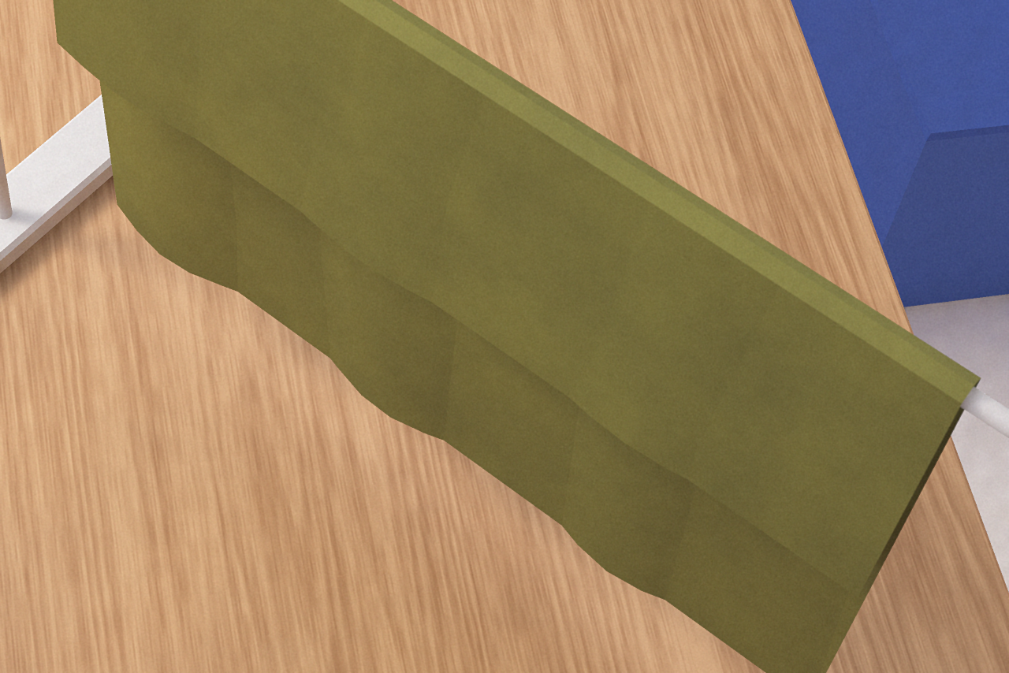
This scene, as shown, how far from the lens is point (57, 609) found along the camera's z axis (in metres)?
0.823

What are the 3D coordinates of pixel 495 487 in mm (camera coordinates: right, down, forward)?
(-4, 62, 872)

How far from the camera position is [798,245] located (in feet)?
3.132

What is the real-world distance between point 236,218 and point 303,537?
0.441 ft

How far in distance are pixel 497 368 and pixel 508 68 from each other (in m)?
0.278

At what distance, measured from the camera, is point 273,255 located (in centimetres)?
80.7

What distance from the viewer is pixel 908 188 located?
1.646 m

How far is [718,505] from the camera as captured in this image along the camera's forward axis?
0.719m

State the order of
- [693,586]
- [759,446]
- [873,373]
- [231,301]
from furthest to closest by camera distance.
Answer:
[231,301]
[693,586]
[759,446]
[873,373]

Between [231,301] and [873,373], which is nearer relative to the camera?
[873,373]

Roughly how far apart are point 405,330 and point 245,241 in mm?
84

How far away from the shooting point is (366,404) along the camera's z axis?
0.887m

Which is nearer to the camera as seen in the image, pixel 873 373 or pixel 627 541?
pixel 873 373

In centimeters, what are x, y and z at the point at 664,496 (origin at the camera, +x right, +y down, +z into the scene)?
(5.5, 5.5, 73.5)

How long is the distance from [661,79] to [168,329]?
267 millimetres

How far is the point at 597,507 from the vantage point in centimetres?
77.0

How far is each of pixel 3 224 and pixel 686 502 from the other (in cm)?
34.2

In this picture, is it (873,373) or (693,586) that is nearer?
(873,373)

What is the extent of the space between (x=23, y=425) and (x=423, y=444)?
0.163 meters

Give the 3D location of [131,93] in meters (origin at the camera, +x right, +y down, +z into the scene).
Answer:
(-0.130, -0.085, 0.742)

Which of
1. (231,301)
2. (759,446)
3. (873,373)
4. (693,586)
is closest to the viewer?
(873,373)

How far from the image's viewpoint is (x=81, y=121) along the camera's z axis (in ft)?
3.081

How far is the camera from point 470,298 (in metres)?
0.696
